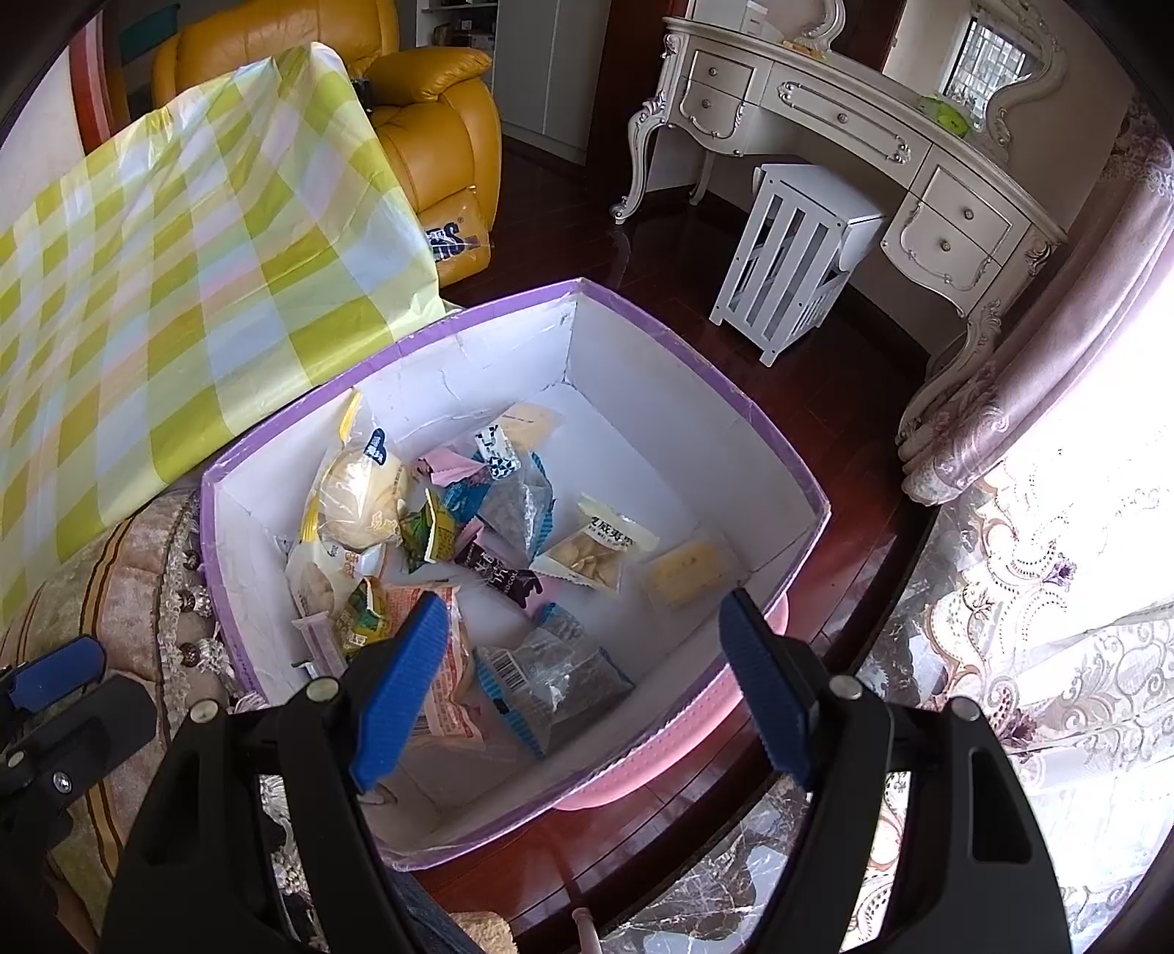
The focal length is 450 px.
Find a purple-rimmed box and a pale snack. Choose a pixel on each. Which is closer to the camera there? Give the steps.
Purple-rimmed box: at (654, 435), depth: about 34.8 cm
Pale snack: at (593, 558), depth: about 30.2 cm
Compare the depths: 30.2 < 34.8
Closer: pale snack
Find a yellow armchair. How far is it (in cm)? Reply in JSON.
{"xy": [434, 117], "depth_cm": 74.8}
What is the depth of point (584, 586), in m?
0.303
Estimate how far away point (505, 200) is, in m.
1.415
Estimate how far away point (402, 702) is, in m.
0.078
